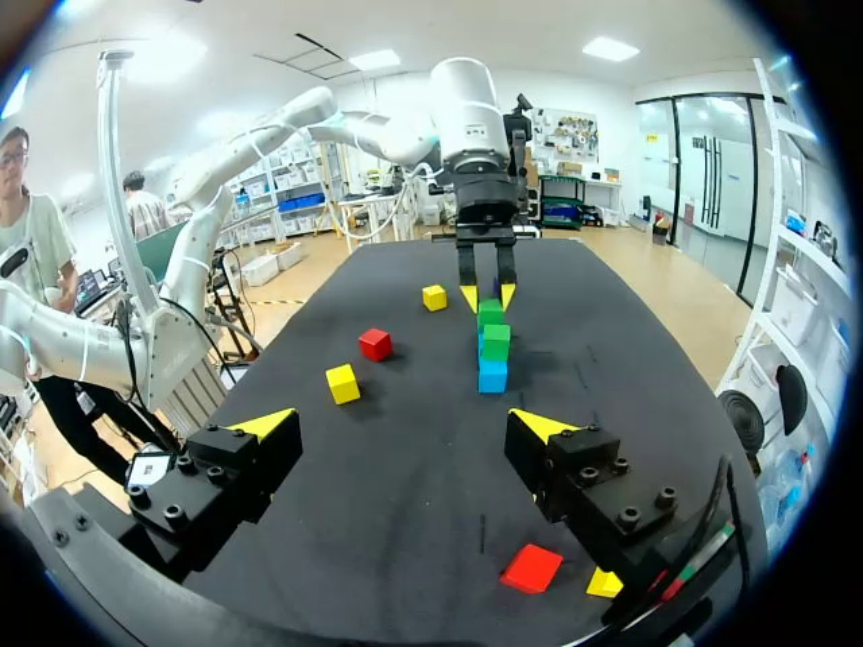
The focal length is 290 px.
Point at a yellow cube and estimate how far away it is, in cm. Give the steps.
Location: (340, 378)
Edge pixels: (337, 366), (348, 401)
Apparent size = √((348 - 337)² + (401 - 366)²) = 37 px
Actual size ≈ 4.2 cm
Distance = focal length × actual size / apparent size = 290 × 4.2 / 37 = 32.9 cm
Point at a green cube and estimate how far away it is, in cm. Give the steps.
Location: (495, 336)
Edge pixels: (493, 360), (498, 324)
Apparent size = √((498 - 493)² + (360 - 324)²) = 36 px
Actual size ≈ 4.0 cm
Distance = focal length × actual size / apparent size = 290 × 4.0 / 36 = 32.2 cm
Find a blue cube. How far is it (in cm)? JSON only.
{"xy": [492, 371], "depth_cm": 29.4}
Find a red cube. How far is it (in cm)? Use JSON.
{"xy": [375, 344], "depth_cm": 36.5}
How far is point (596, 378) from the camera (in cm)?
29.4
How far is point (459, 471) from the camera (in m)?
0.227
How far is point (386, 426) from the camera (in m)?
0.281
